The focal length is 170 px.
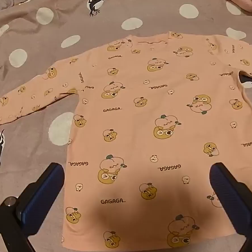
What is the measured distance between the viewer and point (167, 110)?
29.4 cm

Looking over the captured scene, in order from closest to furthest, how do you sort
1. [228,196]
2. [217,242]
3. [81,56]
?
[228,196] → [217,242] → [81,56]

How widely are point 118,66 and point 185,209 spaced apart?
1.041 feet

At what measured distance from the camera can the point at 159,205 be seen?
0.218 m

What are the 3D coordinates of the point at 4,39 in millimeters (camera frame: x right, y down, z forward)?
(-446, -296, 451)

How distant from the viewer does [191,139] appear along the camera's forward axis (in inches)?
10.21

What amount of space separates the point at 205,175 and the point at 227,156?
49mm

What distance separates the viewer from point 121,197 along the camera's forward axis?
233mm

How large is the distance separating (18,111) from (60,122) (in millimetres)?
141

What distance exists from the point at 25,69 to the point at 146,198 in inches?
19.12

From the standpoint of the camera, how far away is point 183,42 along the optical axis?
0.384 metres

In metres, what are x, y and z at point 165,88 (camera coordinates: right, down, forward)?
(0.075, -0.070, 0.318)

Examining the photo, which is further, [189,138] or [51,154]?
[51,154]

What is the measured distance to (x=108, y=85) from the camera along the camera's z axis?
13.78 inches

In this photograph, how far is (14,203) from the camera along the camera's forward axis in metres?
0.068

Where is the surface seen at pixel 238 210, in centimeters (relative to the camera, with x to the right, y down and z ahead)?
(5.3, 4.2, 6.4)

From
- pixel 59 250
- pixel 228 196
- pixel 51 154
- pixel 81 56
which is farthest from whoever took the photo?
pixel 81 56

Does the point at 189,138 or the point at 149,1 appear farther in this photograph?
the point at 149,1

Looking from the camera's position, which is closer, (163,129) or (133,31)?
(163,129)

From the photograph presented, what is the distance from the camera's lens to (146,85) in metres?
0.333

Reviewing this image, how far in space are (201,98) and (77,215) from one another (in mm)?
289

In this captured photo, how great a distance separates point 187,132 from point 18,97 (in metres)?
0.411

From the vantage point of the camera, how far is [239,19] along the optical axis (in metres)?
0.413
